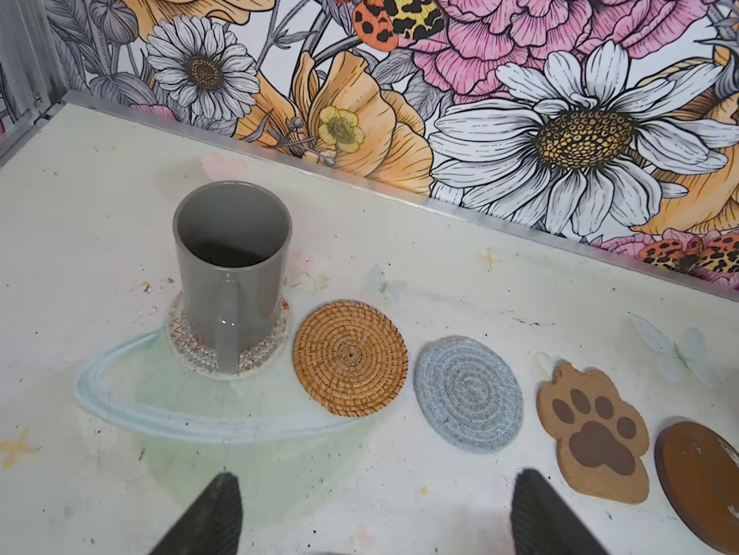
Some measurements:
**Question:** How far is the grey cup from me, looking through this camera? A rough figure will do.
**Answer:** roughly 28 cm

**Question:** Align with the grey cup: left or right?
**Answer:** left

